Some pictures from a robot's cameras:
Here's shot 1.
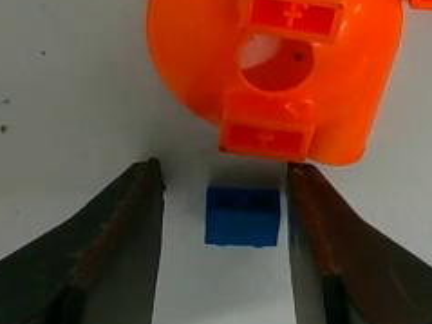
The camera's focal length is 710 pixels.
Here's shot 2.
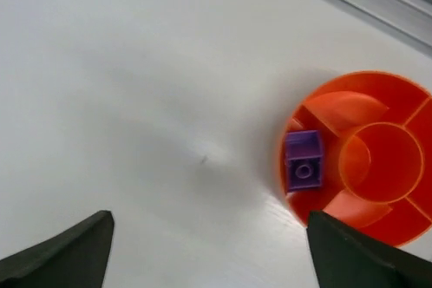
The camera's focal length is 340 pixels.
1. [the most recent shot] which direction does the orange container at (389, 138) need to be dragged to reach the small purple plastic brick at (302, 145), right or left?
left
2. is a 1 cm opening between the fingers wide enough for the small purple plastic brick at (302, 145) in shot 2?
no
